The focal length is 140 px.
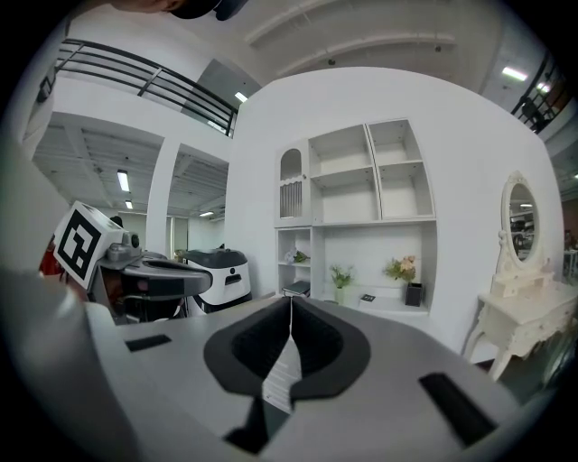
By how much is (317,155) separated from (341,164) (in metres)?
0.213

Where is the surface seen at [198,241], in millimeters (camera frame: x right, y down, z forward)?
(-4677, 550, 6102)

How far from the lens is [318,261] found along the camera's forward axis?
36.53 inches

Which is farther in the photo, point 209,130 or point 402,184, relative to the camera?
point 209,130

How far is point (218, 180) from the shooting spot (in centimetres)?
307.1

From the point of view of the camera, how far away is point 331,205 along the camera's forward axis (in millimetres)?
1038

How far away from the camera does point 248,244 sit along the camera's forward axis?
60.93 inches

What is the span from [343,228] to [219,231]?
219.54 inches

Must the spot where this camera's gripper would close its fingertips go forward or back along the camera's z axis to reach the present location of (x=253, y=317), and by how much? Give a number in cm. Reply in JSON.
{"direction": "back", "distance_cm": 3.5}

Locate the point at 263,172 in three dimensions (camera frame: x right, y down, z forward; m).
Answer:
(-0.318, -0.657, 1.472)

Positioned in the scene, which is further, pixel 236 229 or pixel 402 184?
pixel 236 229

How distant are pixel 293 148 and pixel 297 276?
1059 mm

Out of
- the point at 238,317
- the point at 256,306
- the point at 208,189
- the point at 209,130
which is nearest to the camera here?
the point at 238,317

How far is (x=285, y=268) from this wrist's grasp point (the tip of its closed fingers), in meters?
0.981

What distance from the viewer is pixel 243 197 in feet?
5.432

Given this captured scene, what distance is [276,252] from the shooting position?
0.992m

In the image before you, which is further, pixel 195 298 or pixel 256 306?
pixel 195 298

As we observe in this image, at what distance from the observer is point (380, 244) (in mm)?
844

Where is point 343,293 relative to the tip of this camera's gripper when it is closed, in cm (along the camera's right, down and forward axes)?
(32.2, 32.9, 64.6)

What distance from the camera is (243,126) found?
1.852 metres

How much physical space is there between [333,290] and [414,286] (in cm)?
55.9

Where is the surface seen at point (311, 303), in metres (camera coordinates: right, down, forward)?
(0.015, 0.055, 0.095)

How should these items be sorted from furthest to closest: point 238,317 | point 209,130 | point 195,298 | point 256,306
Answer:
point 209,130 → point 195,298 → point 256,306 → point 238,317

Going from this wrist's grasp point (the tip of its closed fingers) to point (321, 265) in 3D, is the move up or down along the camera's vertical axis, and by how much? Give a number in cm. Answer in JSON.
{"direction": "down", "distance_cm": 21.2}

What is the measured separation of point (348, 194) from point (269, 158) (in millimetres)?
983

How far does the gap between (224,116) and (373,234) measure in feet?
10.119

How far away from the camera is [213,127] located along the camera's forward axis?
1868mm
